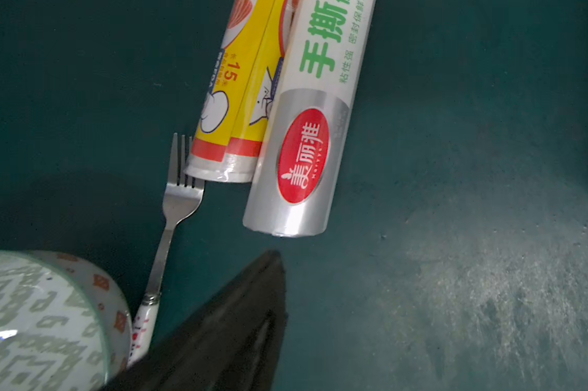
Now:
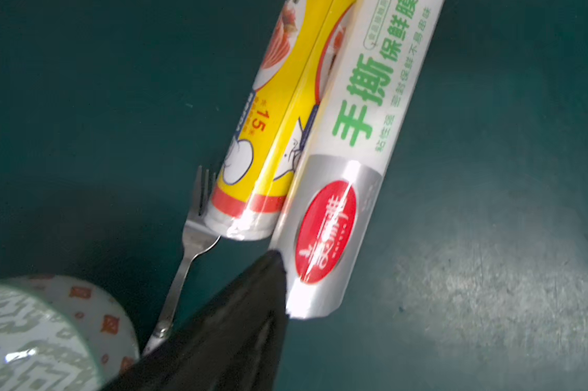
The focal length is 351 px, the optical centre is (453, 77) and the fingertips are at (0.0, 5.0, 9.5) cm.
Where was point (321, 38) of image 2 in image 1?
out of view
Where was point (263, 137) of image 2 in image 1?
[236, 86]
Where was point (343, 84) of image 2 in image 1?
[304, 28]
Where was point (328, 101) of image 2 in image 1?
[292, 48]
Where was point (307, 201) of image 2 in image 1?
[283, 131]
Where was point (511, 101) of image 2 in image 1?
[453, 38]
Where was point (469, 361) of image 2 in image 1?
[450, 273]
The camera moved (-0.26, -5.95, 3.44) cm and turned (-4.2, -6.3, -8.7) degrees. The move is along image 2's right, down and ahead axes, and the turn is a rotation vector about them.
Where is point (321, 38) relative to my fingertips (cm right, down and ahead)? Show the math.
In image 1: out of view, so can't triangulate
Estimated depth ≈ 19.6 cm
Right of the camera ≈ -7.4 cm
Down from the camera ≈ -2.0 cm
Offset = (right, down, depth) - fingertips = (-7.4, -2.0, 19.6) - (0.0, 5.0, 9.5) = (-7.4, -7.0, 10.1) cm
Between the fingers? no
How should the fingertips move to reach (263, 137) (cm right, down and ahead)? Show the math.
In image 1: (236, 86)
Lens distortion: small
Without the rotation = (236, 86) rotated by (4.2, 6.3, 8.7) degrees = (288, 32)
Parallax in y = 32 - 137 = -105 px
Pixels from centre = 32 - 77 = -45 px
Depth = (focal length * move down - pixels from centre * move ahead) / parallax = (351 * (-5.95) - (-45) * 3.44) / (-105) = (-2088.45 - (-154.8)) / (-105) = -1933.65 / (-105) = 18.4 cm
Right of the camera ≈ -9.9 cm
Down from the camera ≈ 3.0 cm
Offset = (right, down, depth) - fingertips = (-9.9, 3.0, 18.4) - (0.0, 5.0, 9.5) = (-9.9, -2.0, 8.9) cm
Between the fingers? no
